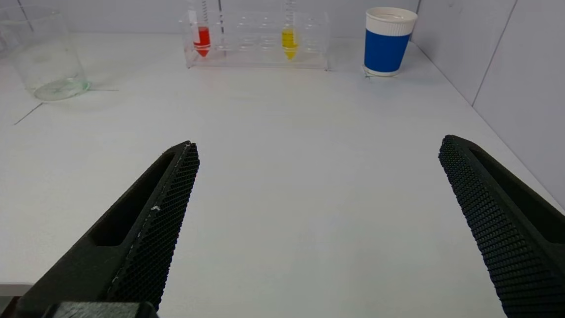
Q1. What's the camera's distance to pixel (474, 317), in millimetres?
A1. 209 mm or so.

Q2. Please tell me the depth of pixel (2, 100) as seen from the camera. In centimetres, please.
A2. It's 45.0 cm away.

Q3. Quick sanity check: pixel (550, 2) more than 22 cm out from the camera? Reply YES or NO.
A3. YES

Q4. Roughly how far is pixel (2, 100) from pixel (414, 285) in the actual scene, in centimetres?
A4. approx 55.5 cm

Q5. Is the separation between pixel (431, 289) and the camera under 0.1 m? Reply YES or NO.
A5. NO

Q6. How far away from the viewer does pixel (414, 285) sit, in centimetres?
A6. 22.9 cm.

